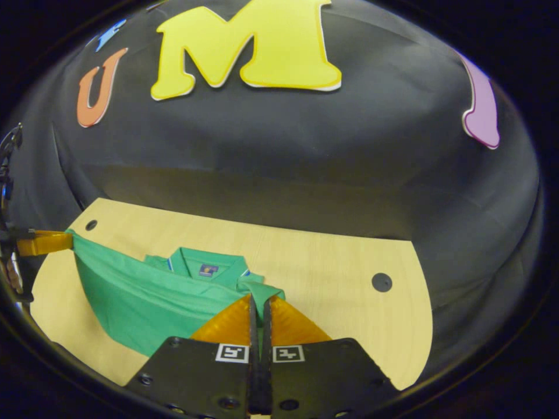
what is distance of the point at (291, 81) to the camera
Estimated at 20.5 cm.

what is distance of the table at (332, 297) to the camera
Estimated at 31.3 cm.

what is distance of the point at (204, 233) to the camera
Estimated at 43.4 cm.

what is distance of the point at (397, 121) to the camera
Estimated at 20.8 cm.

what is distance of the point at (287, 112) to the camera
Estimated at 24.2 cm.

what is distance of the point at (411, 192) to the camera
Estimated at 30.1 cm.

